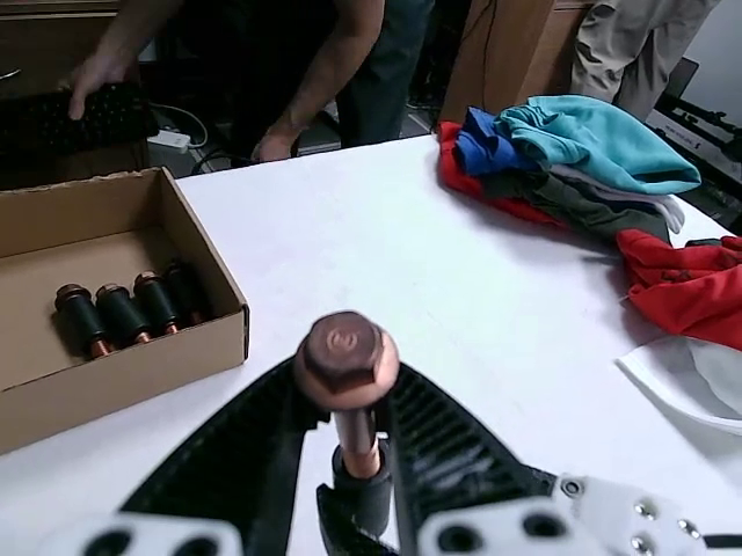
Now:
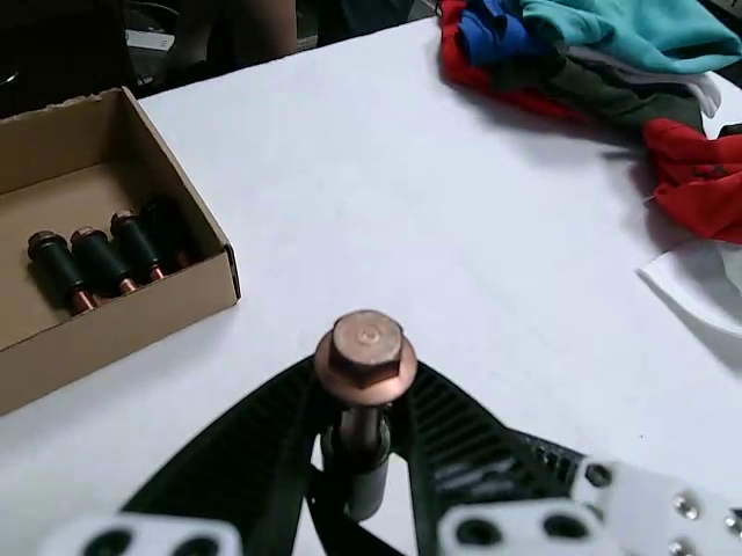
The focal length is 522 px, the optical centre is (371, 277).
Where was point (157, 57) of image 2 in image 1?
[170, 152]
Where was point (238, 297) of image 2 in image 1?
[245, 357]
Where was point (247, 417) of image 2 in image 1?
on the gripper
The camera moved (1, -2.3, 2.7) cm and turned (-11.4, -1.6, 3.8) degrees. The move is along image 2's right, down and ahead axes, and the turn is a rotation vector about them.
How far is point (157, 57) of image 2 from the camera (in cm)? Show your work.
In image 1: (170, 152)
Lens distortion: small
Without the rotation = (170, 152) rotated by (11.4, 1.6, -3.8) degrees = (162, 52)
Parallax in x = 162 - 157 = 5 px, too small to triangulate
Depth by eye: about 163.5 cm
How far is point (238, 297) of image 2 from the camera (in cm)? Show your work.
In image 1: (245, 357)
Lens distortion: small
Without the rotation = (245, 357) rotated by (11.4, 1.6, -3.8) degrees = (264, 260)
Parallax in y = 260 - 297 = -37 px
Pixels from centre = 260 - 277 = -17 px
Depth = (focal length * move down - pixels from centre * move ahead) / parallax = (522 * (-2.3) - (-17) * 2.7) / (-37) = (-1200.6 - (-45.9)) / (-37) = -1154.7 / (-37) = 31.2 cm
